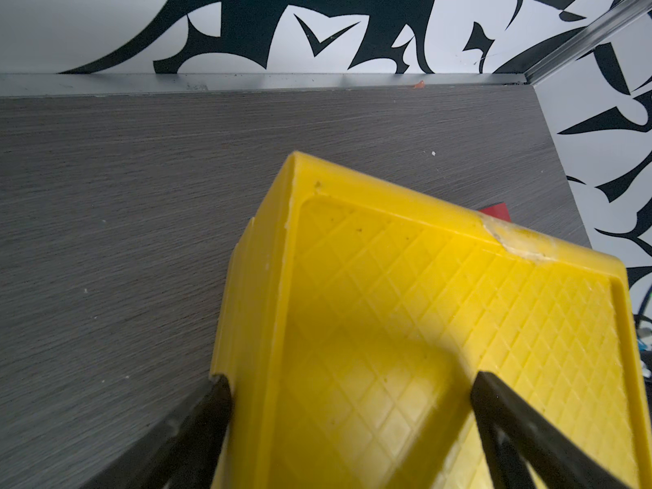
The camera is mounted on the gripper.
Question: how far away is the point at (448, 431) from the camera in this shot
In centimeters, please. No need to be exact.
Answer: Approximately 9 cm.

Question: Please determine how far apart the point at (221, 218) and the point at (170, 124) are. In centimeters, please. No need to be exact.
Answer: Approximately 10 cm.

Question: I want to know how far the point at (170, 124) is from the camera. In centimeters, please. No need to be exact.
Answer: Approximately 28 cm.

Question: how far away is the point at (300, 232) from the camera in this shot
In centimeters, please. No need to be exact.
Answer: Approximately 9 cm.

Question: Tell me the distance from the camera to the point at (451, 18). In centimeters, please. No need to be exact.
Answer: Approximately 37 cm.

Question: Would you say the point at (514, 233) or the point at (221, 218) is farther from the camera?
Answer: The point at (221, 218).

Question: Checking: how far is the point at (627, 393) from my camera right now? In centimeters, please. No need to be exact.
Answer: Approximately 13 cm.

